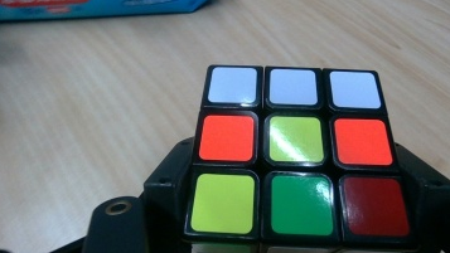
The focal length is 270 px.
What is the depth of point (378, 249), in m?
0.065
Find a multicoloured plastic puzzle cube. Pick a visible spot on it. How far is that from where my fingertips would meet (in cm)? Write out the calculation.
Where the fingertips would meet: pixel (279, 164), depth ~ 11.2 cm
Multicoloured plastic puzzle cube: pixel (296, 205), depth ~ 6.9 cm
Ahead = object depth - fingertip depth = 6.9 - 11.2 = -4.3 cm
Right of the fingertips ~ 0.1 cm
Down from the fingertips ~ 0.7 cm
Total distance = sqrt(ahead**2 + right**2 + down**2) = sqrt((-4.3)**2 + 0.1**2 + 0.7**2) = 4.4 cm
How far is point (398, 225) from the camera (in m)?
0.066
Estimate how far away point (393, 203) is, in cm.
6.9
